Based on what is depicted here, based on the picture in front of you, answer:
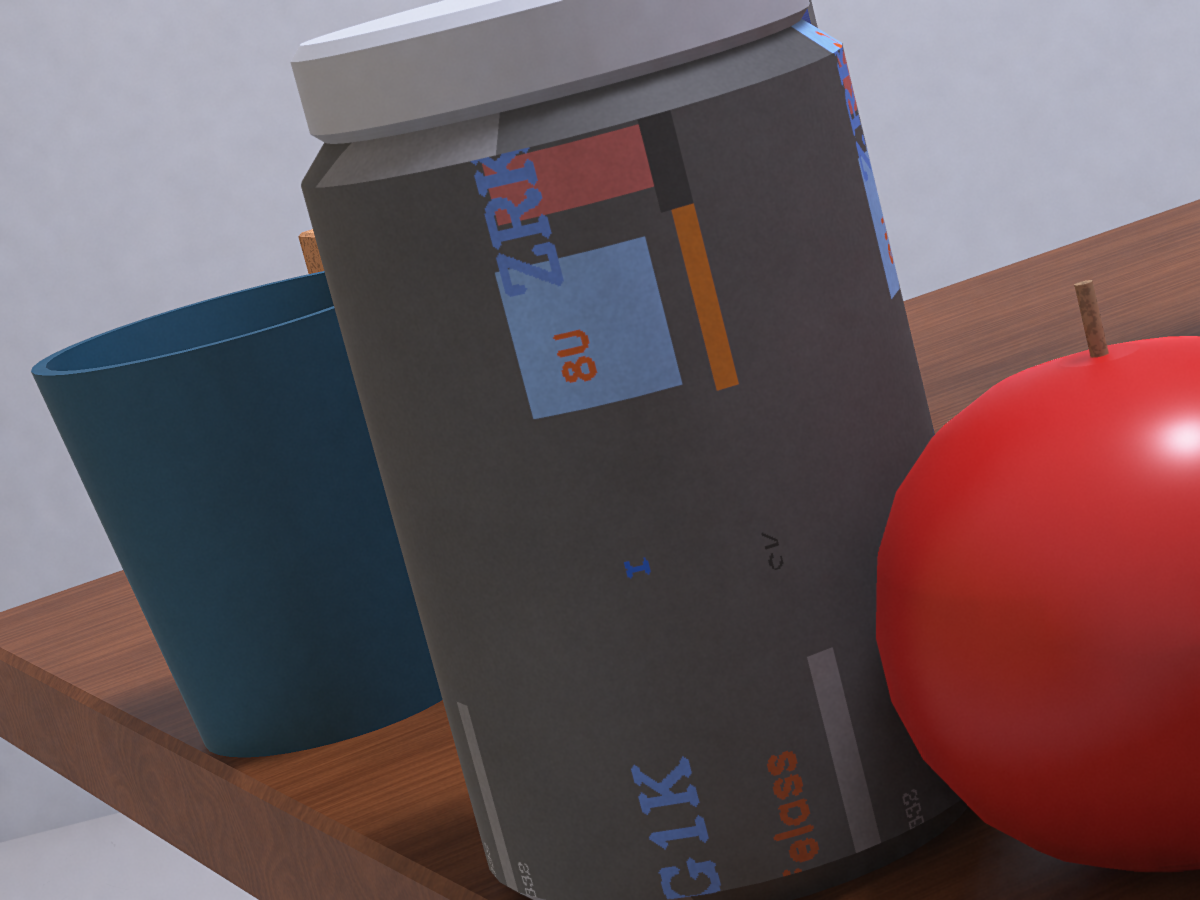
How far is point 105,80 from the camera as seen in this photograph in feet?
9.07

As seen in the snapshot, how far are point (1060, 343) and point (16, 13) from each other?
212.7 centimetres

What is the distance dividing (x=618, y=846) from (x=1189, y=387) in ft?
0.35

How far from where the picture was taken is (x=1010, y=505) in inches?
14.64

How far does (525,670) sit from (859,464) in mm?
57

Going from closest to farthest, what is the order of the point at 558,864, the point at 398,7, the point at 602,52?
the point at 602,52 → the point at 558,864 → the point at 398,7

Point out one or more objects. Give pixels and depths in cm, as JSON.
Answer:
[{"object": "cup", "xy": [249, 515], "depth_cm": 55.2}]

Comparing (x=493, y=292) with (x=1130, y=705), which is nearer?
(x=1130, y=705)

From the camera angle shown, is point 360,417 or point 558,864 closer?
point 558,864

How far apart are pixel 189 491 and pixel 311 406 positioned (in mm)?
29

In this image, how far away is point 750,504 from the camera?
0.41 metres

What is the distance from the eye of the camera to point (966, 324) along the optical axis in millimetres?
833

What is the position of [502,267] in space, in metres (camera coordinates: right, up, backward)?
(-0.014, 0.025, -0.401)

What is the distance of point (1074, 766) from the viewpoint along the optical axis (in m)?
0.37

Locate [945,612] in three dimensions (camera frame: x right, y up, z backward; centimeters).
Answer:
(4.5, -2.1, -37.6)

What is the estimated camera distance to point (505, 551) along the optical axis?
41.4 centimetres

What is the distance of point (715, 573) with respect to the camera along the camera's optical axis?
1.336 feet

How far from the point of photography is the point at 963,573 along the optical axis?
374mm
